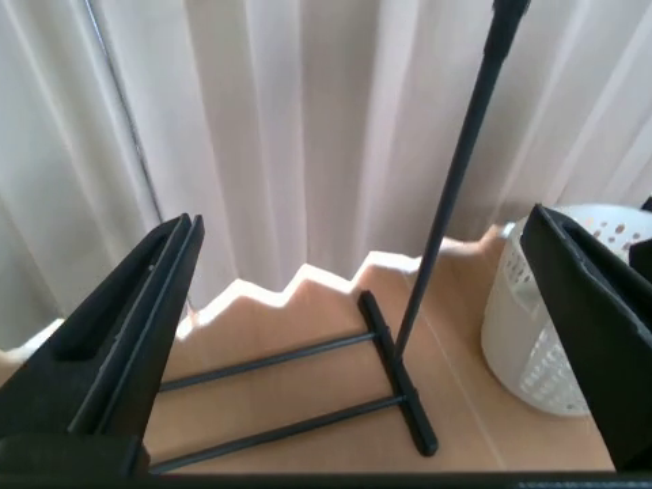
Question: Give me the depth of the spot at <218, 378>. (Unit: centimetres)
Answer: 100.7 centimetres.

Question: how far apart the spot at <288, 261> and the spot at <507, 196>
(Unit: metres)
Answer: 0.594 metres.

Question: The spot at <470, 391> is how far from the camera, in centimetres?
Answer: 101.2 centimetres.

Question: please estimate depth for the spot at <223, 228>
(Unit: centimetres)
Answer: 96.6 centimetres.

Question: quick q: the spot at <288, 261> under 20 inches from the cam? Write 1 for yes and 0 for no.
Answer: 0

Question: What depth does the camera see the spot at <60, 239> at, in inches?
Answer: 31.9 inches.

